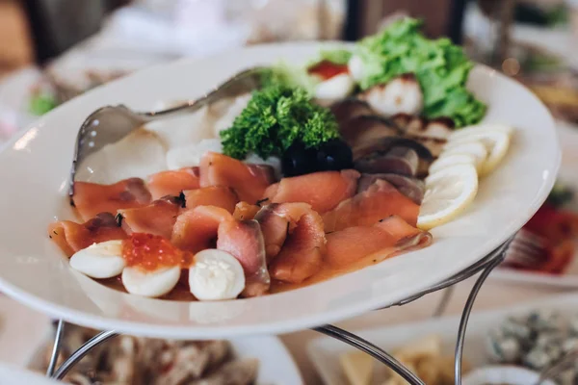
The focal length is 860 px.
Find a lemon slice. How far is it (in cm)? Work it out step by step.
Location: (447, 194)
Edges: (419, 227), (472, 166)
Size in the image = √((472 - 419)² + (227 - 166)²) = 81 px
Physical size ≈ 5.8 cm
Depth = focal length · physical size / size in the image = 860 · 5.8 / 81 = 61.6 cm
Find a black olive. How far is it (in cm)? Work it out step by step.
Location: (333, 156)
Edges: (316, 159), (352, 153)
Size in the image = √((352 - 316)² + (159 - 153)²) = 36 px
Physical size ≈ 2.7 cm
Depth = focal length · physical size / size in the image = 860 · 2.7 / 36 = 64.5 cm
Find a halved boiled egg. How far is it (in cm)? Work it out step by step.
Location: (150, 280)
Edges: (122, 282), (178, 278)
Size in the image = √((178 - 122)² + (282 - 278)²) = 56 px
Physical size ≈ 3.4 cm
Depth = focal length · physical size / size in the image = 860 · 3.4 / 56 = 52.2 cm
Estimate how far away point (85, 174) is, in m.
0.636
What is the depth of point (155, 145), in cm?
68.3
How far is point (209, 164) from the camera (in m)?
0.627
